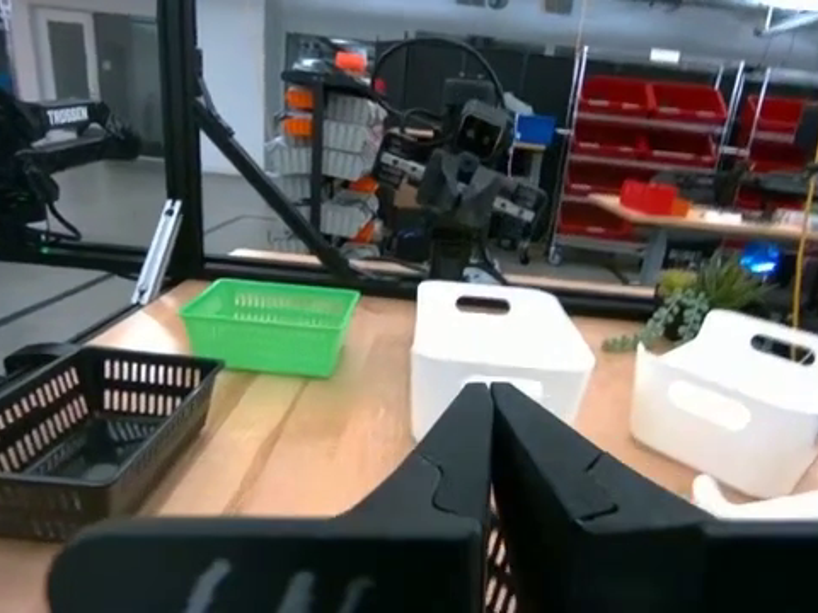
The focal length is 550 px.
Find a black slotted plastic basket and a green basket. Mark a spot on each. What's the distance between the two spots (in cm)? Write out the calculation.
Black slotted plastic basket: at (50, 460), depth ≈ 35.4 cm
Green basket: at (266, 326), depth ≈ 48.0 cm
Gap across the image ≈ 13.3 cm
Depth gap = 48.0 - 35.4 = 12.6 cm
Straight-line distance = sqrt(gap across the image^2 + depth gap^2) = sqrt(13.3^2 + 12.6^2) = 18.3 cm
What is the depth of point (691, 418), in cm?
40.8
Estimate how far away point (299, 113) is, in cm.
248.7
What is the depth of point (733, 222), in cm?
233.2
